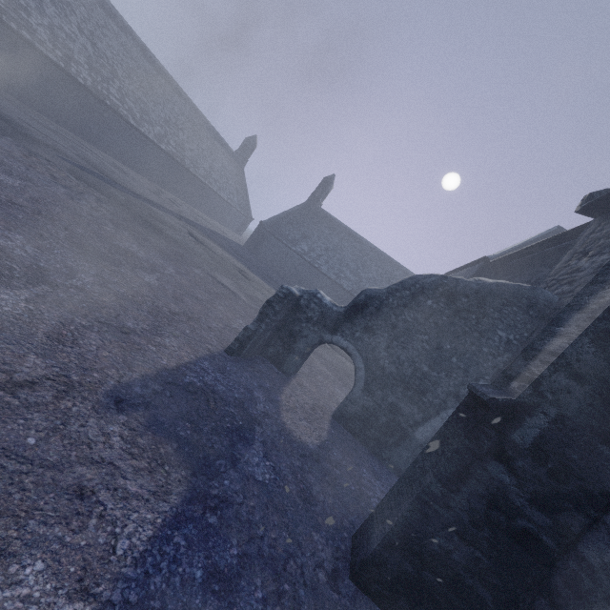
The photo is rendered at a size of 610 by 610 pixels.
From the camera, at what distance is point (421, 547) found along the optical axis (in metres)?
2.92

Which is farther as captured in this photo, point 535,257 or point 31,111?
point 31,111

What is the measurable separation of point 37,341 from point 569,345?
5048 millimetres

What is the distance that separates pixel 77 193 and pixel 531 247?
1377 cm

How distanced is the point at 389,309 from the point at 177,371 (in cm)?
424

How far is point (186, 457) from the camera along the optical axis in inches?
119

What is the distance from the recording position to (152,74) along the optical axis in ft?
88.1

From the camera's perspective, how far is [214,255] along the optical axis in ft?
48.5

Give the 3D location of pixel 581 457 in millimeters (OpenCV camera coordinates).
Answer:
(2433, 1344, 2680)

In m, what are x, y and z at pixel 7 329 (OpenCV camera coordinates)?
(-2.88, 0.24, 2.95)

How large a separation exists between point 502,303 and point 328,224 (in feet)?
103

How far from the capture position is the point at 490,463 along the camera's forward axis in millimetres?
2822

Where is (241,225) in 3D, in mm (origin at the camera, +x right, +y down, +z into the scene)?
(-9365, -11758, 45062)

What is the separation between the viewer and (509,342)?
19.0 ft

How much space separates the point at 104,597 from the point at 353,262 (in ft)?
106

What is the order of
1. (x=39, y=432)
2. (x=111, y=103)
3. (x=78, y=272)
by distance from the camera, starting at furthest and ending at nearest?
(x=111, y=103)
(x=78, y=272)
(x=39, y=432)

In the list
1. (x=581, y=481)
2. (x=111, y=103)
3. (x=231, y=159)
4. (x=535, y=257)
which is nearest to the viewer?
(x=581, y=481)

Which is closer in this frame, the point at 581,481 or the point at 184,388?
the point at 581,481

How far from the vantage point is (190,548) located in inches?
90.8

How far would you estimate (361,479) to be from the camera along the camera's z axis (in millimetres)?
4996

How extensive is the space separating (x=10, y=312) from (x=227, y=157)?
141ft

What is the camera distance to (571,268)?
6.08 metres

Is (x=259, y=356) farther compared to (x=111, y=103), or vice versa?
(x=111, y=103)
